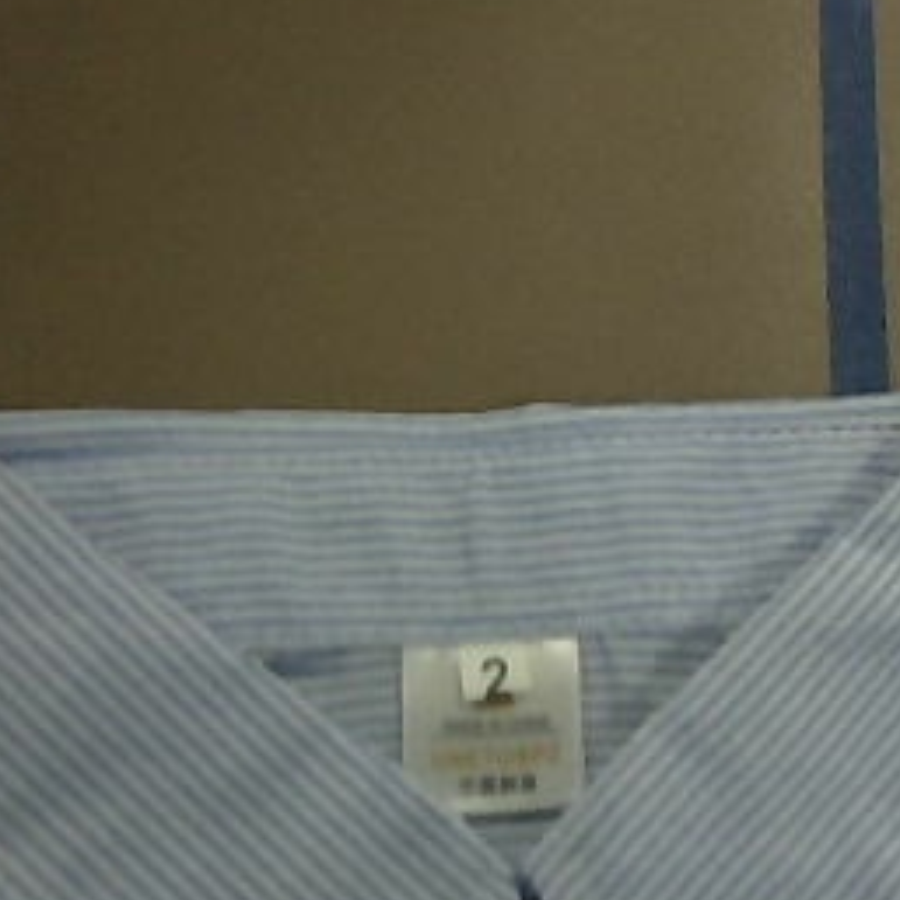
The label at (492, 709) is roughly 1.0 in across.
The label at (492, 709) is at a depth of 9.1 in.
